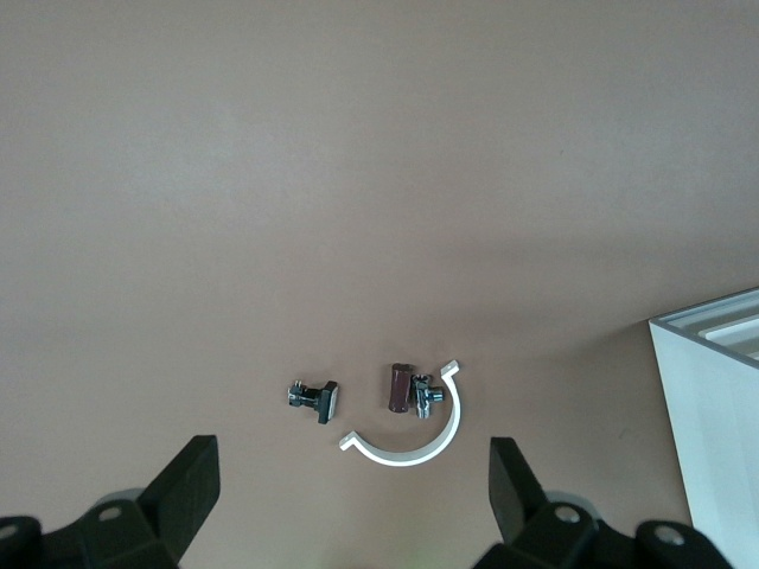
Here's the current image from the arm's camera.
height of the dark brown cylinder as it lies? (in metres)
It stands 0.023 meters high.

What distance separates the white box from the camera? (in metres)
That's 0.509 meters.

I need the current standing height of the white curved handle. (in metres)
It's 0.018 meters tall.

